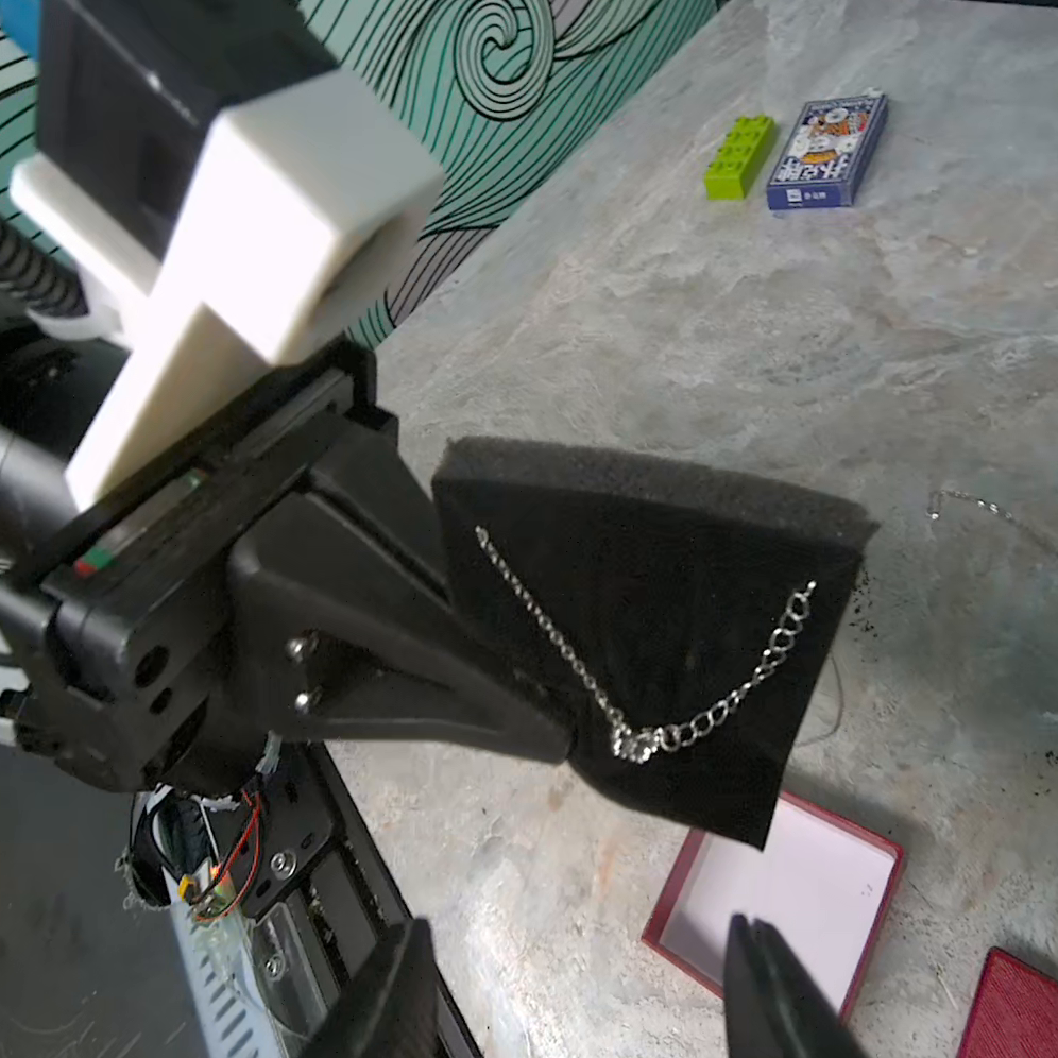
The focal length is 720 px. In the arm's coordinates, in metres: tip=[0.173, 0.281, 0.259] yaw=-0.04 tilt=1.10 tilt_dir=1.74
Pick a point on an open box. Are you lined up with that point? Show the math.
Open box: pixel (804, 885)
Spot straight below the gripper: (801, 1046)
Error right in the image ~ 0.012 m
Error up in the image ~ 0.057 m
Image right, in the arm's axes = (cos(yaw), sin(yaw)) = (cos(-0.04), sin(-0.04)) = (0.999, -0.040)
Image up, in the arm's axes = (-sin(yaw), cos(yaw)) = (0.040, 0.999)
Move = error right * image right + error up * image up = 0.012 * (0.999, -0.040) + 0.057 * (0.040, 0.999) = (0.014, 0.056) m
New position = tip + move = (0.173, 0.281) + (0.014, 0.056) = (0.187, 0.337) m
Length of the move = sqrt(0.014**2 + 0.056**2) = 0.058 m
Lined up (within 0.02 m)? 0.058 >= 0.02, so no
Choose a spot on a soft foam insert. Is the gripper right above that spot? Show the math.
Soft foam insert: pixel (683, 587)
Spot straight below the gripper: (801, 1046)
Error right in the image ~ 0.018 m (as if seen from straight overhead; perspective puts the point's pixel left of the landing spot)
Error up in the image ~ 0.060 m
Image right, in the arm's axes = (cos(yaw), sin(yaw)) = (cos(-0.04), sin(-0.04)) = (0.999, -0.040)
Image up, in the arm's axes = (-sin(yaw), cos(yaw)) = (0.040, 0.999)
Move = error right * image right + error up * image up = 0.018 * (0.999, -0.040) + 0.060 * (0.040, 0.999) = (0.020, 0.059) m
New position = tip + move = (0.173, 0.281) + (0.020, 0.059) = (0.193, 0.340) m
Length of the move = sqrt(0.020**2 + 0.059**2) = 0.062 m
Lined up (within 0.02 m)? 0.062 >= 0.02, so no
